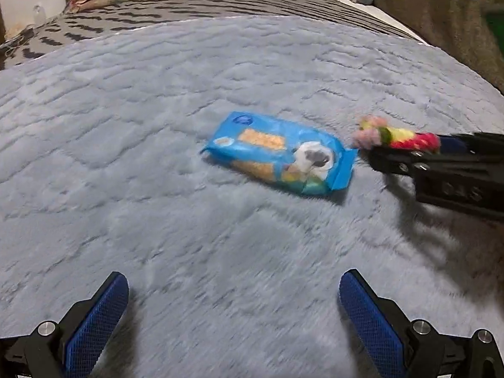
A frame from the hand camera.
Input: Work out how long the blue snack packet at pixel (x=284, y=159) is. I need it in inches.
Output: I'd guess 3.7 in.
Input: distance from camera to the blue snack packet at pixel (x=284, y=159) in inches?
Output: I'd say 6.1 in.
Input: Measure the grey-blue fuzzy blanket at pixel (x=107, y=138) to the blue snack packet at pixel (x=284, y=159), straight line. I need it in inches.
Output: 5.5 in
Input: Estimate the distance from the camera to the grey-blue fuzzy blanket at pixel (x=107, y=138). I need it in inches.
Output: The camera is 7.5 in from the grey-blue fuzzy blanket at pixel (x=107, y=138).
